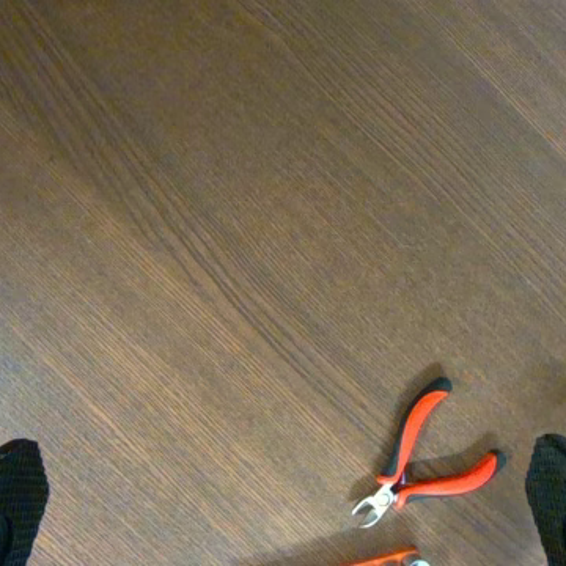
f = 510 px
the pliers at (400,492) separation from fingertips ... 27 centimeters
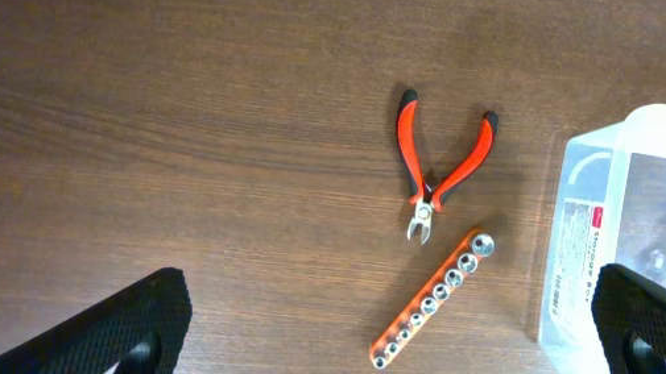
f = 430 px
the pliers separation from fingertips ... 22 centimeters
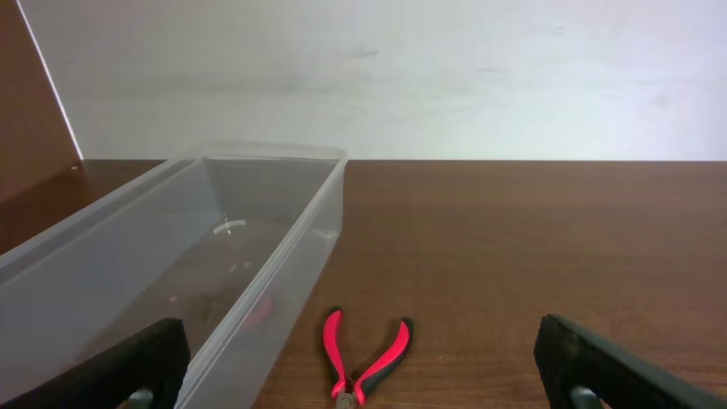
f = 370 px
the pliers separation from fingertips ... 19 centimeters
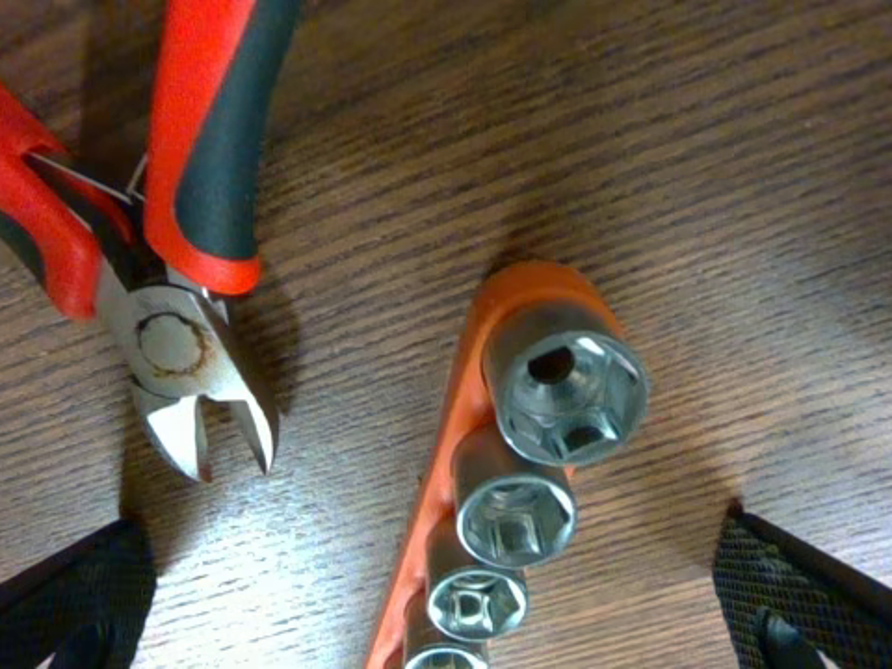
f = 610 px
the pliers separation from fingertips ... 6 centimeters
